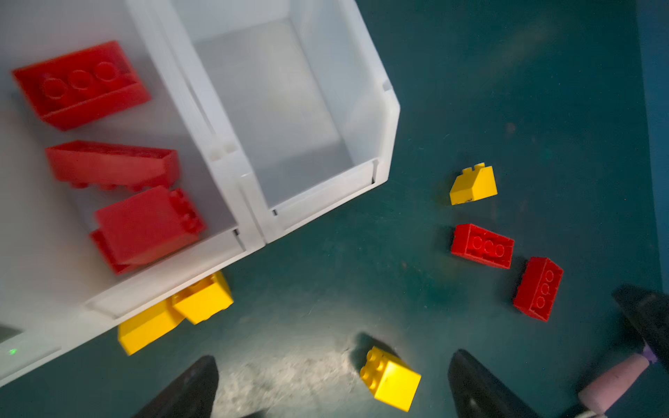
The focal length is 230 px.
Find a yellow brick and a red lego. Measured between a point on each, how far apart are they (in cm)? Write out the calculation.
Yellow brick: pixel (159, 319), depth ≈ 16.0 cm
Red lego: pixel (82, 86), depth ≈ 15.6 cm
Difference in the image plane ≈ 15.5 cm
Depth difference = 16.0 - 15.6 = 0.4 cm
Total distance = √(difference in the image plane² + depth difference²) = √(15.5² + 0.4²) = 15.5 cm
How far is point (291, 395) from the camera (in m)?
0.215
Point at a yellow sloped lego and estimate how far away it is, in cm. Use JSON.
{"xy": [391, 380], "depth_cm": 20.9}
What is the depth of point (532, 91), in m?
0.311
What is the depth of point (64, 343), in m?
0.137
